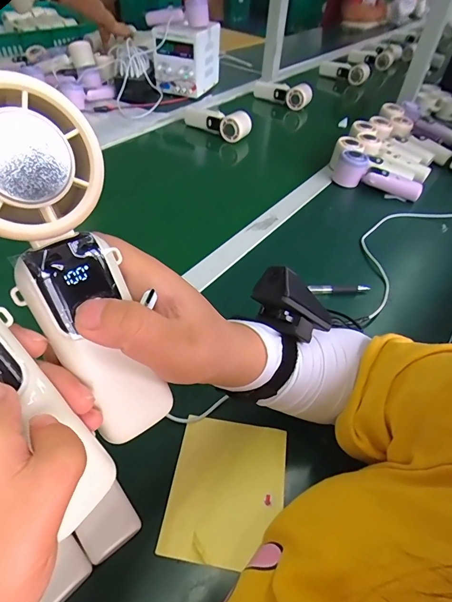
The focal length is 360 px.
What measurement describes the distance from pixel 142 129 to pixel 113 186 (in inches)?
11.90

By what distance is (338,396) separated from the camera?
0.305 meters

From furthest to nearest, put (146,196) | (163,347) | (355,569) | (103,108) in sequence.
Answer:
(146,196) > (103,108) > (355,569) > (163,347)

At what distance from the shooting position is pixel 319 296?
50.7cm

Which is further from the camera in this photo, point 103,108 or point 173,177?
point 173,177

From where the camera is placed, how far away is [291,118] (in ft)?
3.561

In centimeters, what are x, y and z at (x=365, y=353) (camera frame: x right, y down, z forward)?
(12.2, 4.6, 31.6)

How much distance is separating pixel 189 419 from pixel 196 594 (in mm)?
139

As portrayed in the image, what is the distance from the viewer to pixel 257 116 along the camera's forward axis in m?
1.154

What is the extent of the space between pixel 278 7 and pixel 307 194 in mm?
822

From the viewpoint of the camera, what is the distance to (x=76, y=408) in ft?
0.521

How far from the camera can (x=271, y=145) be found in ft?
3.877

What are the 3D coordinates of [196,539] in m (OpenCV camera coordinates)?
(-0.024, 0.195, 0.296)

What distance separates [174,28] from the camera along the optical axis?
946 mm

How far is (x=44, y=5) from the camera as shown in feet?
5.513

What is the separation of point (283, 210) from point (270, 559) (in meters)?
0.521

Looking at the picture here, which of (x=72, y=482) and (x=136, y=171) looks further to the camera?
(x=136, y=171)

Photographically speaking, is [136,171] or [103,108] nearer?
[103,108]

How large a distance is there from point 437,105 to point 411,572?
1182mm

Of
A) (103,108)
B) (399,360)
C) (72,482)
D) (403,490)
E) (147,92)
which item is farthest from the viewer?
(147,92)

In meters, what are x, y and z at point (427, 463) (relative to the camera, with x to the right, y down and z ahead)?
(0.126, 0.102, 0.226)

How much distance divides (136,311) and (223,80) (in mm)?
1346

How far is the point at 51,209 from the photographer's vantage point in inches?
5.31
